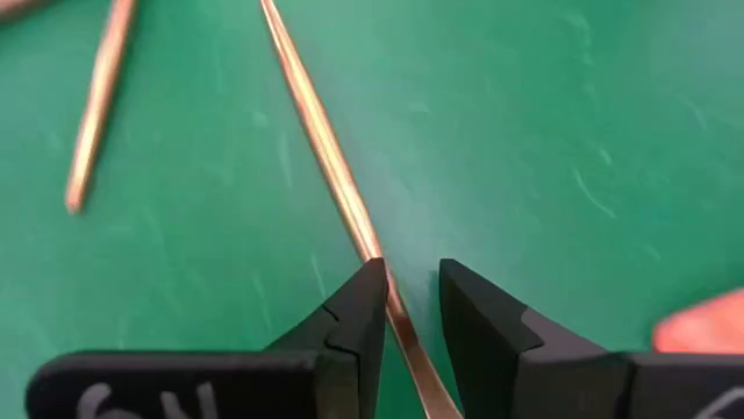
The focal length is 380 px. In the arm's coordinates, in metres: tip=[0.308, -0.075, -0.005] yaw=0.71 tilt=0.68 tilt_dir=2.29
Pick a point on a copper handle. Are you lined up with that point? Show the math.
Copper handle: at (393, 305)
Going straight down, the gripper lands at: (414, 275)
Gap right in the image ≈ -0.006 m
Gap up in the image ≈ -0.008 m
Image right, in the arm's axes = (cos(yaw), sin(yaw)) = (cos(0.71), sin(0.71)) = (0.758, 0.652)
Image up, in the arm's axes = (-sin(yaw), cos(yaw)) = (-0.652, 0.758)
Move = gap right * image right + gap up * image up = -0.006 * (0.758, 0.652) + (-0.008) * (-0.652, 0.758) = (0.001, -0.010) m
Goal = tip + move = (0.308, -0.075) + (0.001, -0.010) = (0.309, -0.085) m
Length of the move = sqrt(0.001^2 + (-0.010)^2) = 0.010 m
Lined up (within 0.02 m)? 0.010 < 0.02, so yes
